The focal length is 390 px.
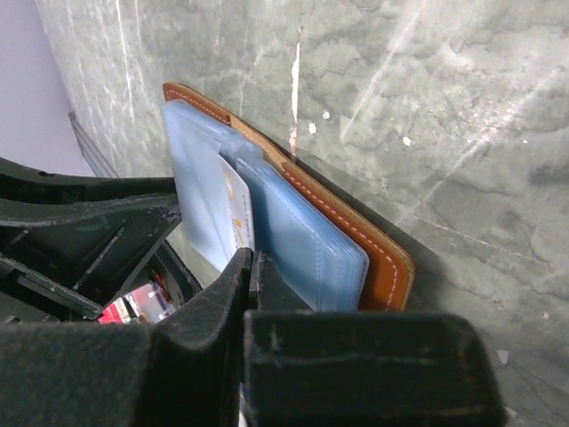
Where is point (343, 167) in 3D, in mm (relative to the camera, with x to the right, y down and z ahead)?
(18, -14, 118)

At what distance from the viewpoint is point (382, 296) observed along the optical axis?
11.4 centimetres

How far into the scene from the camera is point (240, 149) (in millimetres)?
148

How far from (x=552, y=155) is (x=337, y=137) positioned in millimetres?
57

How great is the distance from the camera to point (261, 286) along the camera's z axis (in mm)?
106

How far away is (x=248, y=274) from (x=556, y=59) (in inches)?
3.57

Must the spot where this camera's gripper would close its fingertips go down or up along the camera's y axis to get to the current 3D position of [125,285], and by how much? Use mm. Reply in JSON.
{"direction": "down", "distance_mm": 24}

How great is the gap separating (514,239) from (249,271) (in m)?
0.07

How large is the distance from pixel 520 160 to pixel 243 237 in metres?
0.11

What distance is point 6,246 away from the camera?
7.30 inches

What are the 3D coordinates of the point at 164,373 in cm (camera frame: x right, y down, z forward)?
(-1.3, 1.7, 4.0)

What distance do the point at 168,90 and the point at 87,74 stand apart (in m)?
0.23

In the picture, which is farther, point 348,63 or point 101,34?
point 101,34

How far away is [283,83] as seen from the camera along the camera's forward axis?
0.13 m

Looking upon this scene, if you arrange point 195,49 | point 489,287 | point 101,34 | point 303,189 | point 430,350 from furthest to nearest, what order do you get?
1. point 101,34
2. point 195,49
3. point 303,189
4. point 489,287
5. point 430,350

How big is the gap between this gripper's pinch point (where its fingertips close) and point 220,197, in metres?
0.04

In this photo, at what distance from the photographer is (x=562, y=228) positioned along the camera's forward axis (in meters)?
0.07

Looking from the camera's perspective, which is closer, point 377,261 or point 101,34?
point 377,261

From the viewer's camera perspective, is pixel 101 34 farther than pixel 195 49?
Yes

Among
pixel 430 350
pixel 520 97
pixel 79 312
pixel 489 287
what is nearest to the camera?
pixel 430 350

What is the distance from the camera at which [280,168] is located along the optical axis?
0.14 m

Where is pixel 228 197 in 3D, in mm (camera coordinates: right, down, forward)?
(-24, -6, 159)

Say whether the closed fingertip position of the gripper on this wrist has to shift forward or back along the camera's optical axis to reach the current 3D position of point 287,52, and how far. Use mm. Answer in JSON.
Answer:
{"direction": "back", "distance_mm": 31}

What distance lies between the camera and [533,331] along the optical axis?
3.45 inches

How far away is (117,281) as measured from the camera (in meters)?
0.22

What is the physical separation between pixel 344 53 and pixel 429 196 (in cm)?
4.3

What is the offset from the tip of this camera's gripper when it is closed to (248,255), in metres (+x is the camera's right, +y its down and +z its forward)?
(-0.002, -0.002, -0.008)
